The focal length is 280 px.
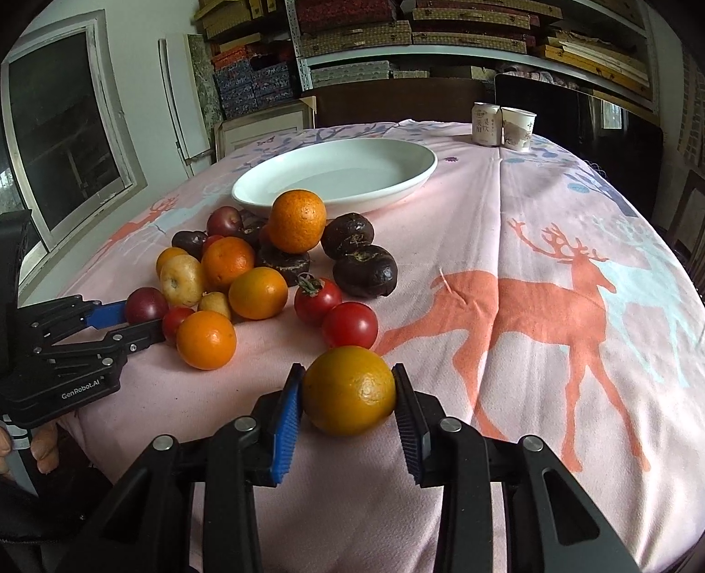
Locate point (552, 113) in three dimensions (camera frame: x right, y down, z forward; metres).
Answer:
(0.859, -0.760, 0.809)

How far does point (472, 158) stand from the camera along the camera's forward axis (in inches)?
15.91

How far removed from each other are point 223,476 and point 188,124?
1.80m

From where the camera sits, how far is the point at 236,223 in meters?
0.27

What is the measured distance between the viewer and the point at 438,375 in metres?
0.13

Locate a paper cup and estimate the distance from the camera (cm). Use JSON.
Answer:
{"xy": [518, 121], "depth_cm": 40.6}

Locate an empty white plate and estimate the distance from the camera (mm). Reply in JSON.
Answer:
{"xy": [338, 176], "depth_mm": 366}

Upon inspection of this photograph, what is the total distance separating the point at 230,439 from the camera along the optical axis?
6.4 cm

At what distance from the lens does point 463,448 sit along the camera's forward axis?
0.200 ft

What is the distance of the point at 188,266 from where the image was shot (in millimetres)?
197

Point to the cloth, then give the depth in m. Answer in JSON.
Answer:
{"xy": [552, 309], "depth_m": 0.153}

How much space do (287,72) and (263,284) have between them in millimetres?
1595

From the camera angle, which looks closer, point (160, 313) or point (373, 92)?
point (160, 313)

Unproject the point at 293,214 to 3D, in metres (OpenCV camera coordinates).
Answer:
(-0.038, -0.047, 0.179)

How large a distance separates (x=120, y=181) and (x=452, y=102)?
1.66 meters

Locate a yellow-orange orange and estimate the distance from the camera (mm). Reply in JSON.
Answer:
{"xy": [349, 389], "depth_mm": 93}

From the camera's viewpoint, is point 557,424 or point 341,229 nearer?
point 557,424

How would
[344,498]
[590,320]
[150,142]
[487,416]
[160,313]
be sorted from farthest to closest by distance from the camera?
[150,142] → [160,313] → [590,320] → [487,416] → [344,498]

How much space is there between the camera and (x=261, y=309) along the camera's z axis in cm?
17.2

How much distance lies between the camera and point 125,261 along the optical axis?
0.974ft

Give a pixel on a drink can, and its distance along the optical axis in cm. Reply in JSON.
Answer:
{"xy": [486, 118], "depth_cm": 44.0}

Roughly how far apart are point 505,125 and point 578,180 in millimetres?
210
